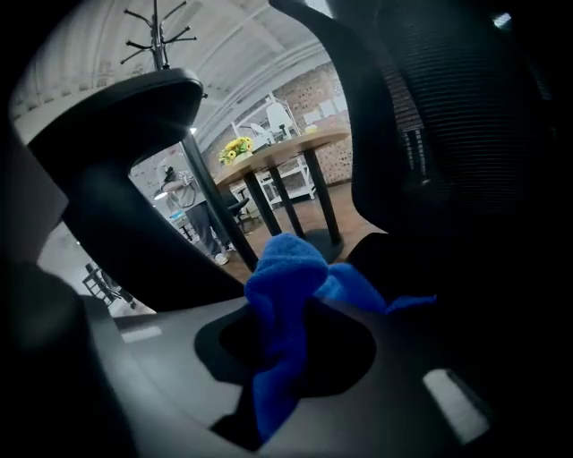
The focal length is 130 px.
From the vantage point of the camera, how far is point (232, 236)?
1.353 ft

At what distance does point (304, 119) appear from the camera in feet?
6.929

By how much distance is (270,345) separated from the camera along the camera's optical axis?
8.1cm

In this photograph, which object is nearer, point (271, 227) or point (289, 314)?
point (289, 314)

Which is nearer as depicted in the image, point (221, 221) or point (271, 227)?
point (221, 221)

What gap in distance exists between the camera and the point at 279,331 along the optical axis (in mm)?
85

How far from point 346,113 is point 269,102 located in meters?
1.276

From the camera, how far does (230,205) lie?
232.1cm

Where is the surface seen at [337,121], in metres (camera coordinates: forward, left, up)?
(1.902, -0.850, 1.821)

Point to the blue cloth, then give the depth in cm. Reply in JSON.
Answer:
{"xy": [285, 268], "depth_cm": 8.5}

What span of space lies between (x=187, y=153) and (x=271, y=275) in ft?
1.420

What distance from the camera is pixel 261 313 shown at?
0.268 feet

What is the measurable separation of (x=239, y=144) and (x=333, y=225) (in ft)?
2.389

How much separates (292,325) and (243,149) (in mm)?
709

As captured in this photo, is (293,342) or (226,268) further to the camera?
(226,268)

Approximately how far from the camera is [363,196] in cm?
14.4

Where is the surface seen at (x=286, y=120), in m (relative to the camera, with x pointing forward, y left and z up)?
(0.765, 0.009, 0.711)

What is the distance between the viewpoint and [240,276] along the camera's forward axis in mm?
1176
